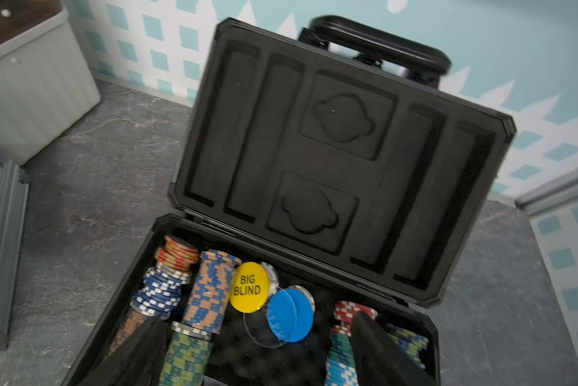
From where the fingers are now, what move reaches the larger dark case at 341,151? Give all three directions. Give it in centimeters. -> Right: 9.4 cm; up: 1.8 cm; forward: 19.3 cm.
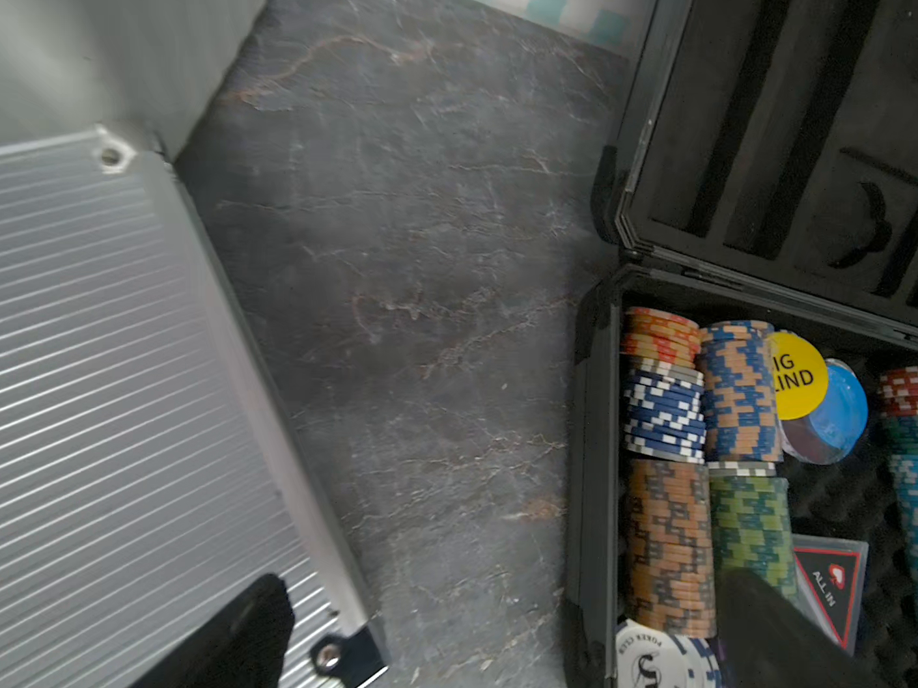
From where the fingers are now, what move reaches the small silver ribbed case at 49,392? Give all three directions. Give it in centimeters. -> Left: 13.7 cm; up: 1.9 cm; forward: 5.1 cm.
